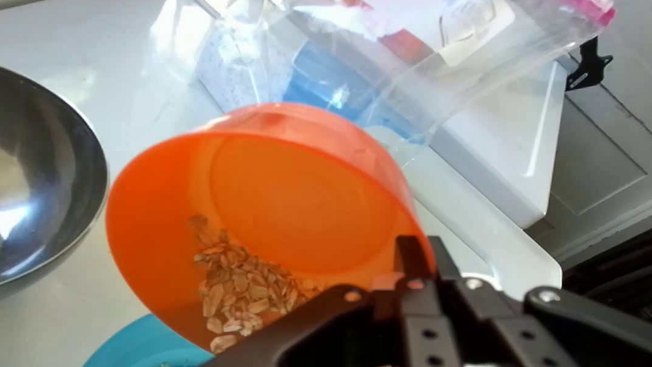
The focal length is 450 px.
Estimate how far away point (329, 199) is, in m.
0.185
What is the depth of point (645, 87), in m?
1.172
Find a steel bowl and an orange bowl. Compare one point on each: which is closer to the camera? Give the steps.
Steel bowl: pixel (22, 161), depth ≈ 22.5 cm
Orange bowl: pixel (259, 213), depth ≈ 19.5 cm
Depths: 19.5 < 22.5
Closer: orange bowl
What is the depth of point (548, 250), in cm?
155.9
